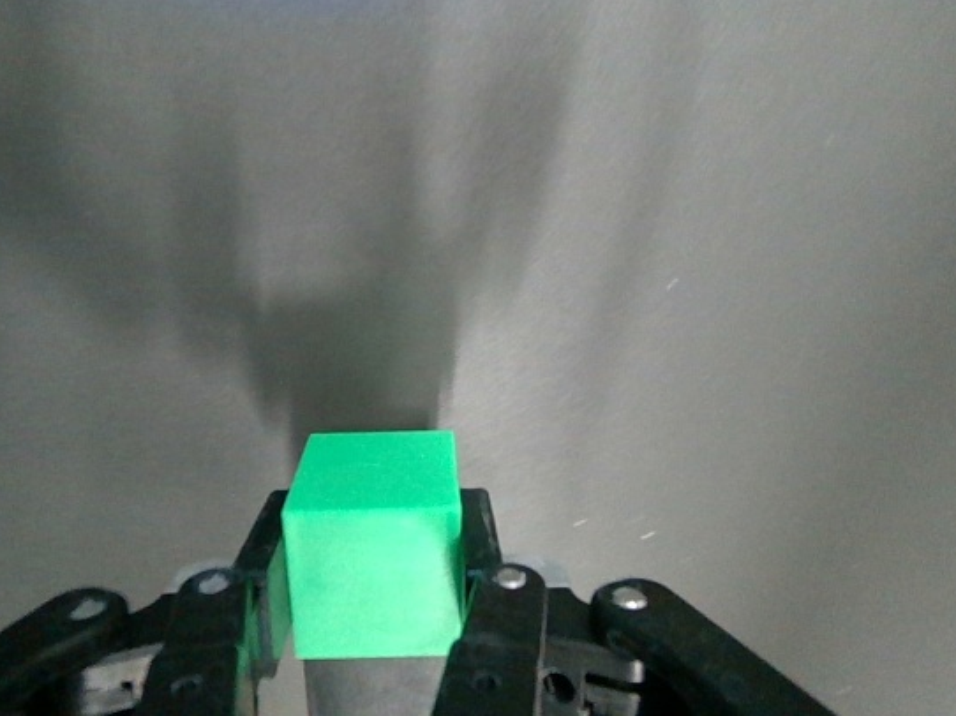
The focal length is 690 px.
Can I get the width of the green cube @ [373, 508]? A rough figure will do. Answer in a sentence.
The green cube @ [373, 508] measures 3 centimeters across.
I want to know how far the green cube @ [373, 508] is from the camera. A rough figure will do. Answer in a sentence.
Seen from the camera, the green cube @ [373, 508] lies at a depth of 14 centimeters.
